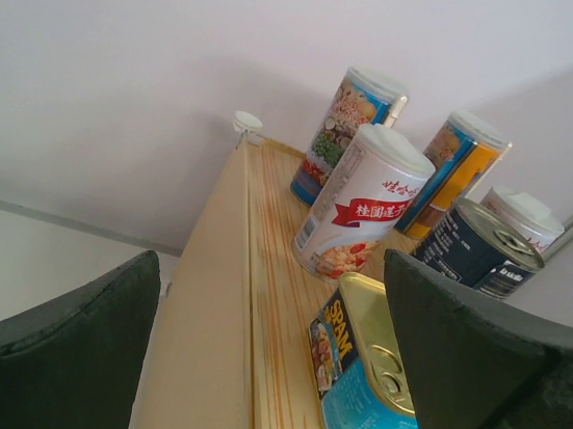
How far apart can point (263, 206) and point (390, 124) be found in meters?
0.14

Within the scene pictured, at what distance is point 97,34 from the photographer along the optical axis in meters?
0.50

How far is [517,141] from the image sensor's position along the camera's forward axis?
0.71 m

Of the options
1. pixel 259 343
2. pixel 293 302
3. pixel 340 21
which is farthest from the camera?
pixel 340 21

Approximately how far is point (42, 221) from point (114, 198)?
0.373 ft

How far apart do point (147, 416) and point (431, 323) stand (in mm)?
421

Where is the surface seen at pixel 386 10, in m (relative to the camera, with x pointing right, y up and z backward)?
(0.133, 0.273, -0.539)

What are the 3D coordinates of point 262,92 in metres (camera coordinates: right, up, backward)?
(-0.035, 0.176, -0.583)

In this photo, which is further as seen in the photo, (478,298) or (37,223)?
(37,223)

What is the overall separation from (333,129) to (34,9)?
0.40m

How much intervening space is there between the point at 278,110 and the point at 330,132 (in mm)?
223

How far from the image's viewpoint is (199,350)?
327mm

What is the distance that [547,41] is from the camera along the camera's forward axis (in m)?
0.60

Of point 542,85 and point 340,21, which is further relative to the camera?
point 542,85

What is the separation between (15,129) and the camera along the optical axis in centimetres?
56.1

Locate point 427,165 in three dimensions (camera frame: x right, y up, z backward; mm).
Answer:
(107, 37, -307)

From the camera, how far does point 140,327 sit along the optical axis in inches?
5.01

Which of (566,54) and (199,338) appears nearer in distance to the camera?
(199,338)

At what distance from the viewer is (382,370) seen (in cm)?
20.4

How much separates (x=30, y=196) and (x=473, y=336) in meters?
0.71

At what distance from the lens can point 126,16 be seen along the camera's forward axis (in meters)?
0.49

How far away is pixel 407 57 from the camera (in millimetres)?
585

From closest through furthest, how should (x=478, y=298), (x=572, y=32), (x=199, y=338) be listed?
(x=478, y=298) → (x=199, y=338) → (x=572, y=32)
